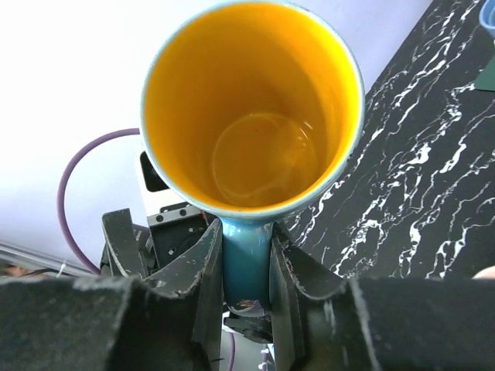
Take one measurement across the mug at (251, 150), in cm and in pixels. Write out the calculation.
Real size ~ 6.8 cm
Edges: (142, 94), (324, 189)
Size in the image = sqrt((324 - 142)**2 + (189 - 94)**2) = 205 px
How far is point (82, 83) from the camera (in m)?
0.566
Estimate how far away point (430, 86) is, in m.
0.549
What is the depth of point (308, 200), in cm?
8.9
